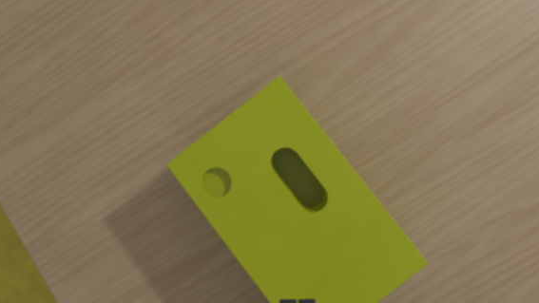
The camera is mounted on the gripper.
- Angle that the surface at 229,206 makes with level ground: 0°
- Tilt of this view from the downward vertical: 3°
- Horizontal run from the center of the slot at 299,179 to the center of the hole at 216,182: 2 inches
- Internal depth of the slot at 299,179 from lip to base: 1 inch
